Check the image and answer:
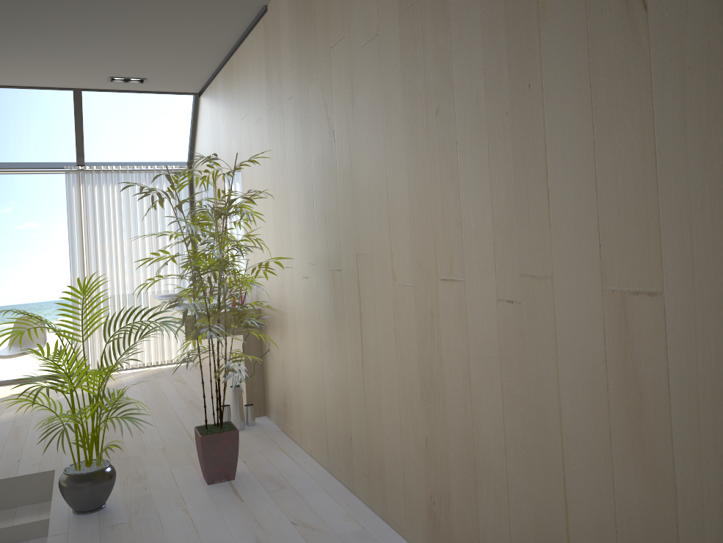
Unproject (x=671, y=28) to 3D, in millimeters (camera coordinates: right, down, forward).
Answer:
(659, -516, 1346)

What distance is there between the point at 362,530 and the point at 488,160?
1.72 meters

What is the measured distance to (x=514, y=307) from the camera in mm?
1931

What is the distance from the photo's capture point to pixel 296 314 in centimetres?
392

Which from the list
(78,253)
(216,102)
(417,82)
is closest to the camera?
(417,82)

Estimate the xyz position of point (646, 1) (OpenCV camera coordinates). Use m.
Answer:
(0.63, -0.60, 1.40)

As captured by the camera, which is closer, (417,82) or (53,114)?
(417,82)

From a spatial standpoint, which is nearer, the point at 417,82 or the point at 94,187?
the point at 417,82

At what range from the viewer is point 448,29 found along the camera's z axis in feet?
7.01

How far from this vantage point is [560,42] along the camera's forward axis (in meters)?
1.66

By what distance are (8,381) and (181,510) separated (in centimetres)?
411

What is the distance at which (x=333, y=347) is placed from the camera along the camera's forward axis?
3370mm

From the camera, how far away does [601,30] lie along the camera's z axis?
1.52 m

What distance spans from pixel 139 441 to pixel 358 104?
8.98 ft

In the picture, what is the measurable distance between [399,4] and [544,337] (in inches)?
55.3

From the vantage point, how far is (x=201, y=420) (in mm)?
4727

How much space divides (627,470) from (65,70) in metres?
5.28

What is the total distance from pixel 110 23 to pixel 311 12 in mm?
1697

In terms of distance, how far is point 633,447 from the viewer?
156 cm

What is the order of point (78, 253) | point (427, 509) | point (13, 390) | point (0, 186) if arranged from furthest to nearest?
point (0, 186) → point (78, 253) → point (13, 390) → point (427, 509)

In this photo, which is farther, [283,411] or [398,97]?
[283,411]

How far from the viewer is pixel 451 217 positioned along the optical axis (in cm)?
222

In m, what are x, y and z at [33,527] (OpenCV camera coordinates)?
(-1.75, 1.36, 3.57)
